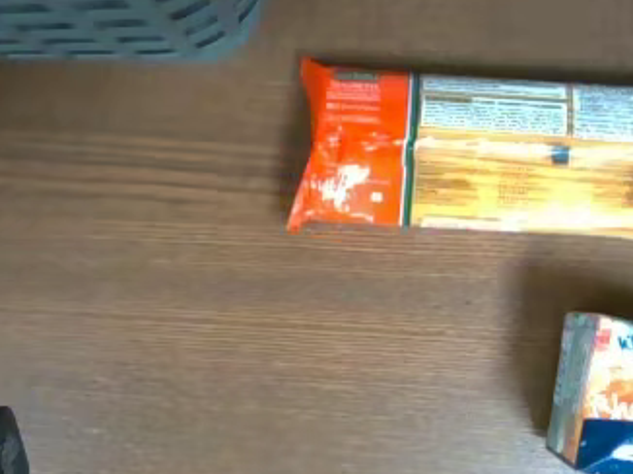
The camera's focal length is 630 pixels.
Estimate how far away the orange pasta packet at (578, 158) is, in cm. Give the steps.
True size ≈ 7.6 cm
Edges: (573, 232), (584, 87)
Apparent size = √((584 − 573)² + (232 − 87)²) = 145 px
Depth = focal length × true size ÷ apparent size = 630 × 7.6 ÷ 145 = 33.0 cm
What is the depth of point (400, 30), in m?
0.370
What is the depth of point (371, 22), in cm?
37.2
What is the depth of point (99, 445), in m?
0.351
